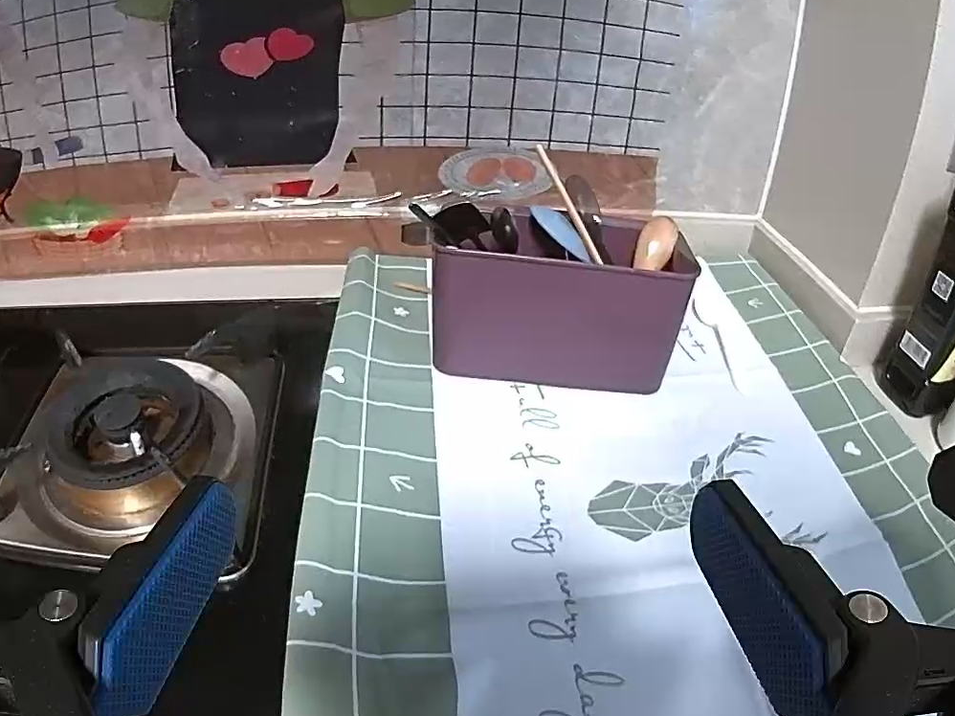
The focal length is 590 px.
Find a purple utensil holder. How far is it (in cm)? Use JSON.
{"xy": [530, 315], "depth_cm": 41.1}
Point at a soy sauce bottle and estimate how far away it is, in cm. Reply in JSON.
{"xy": [928, 367], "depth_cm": 39.3}
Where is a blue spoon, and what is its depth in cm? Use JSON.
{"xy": [556, 229], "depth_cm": 42.4}
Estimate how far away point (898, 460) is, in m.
0.361
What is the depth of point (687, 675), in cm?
24.6
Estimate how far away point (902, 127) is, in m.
0.383
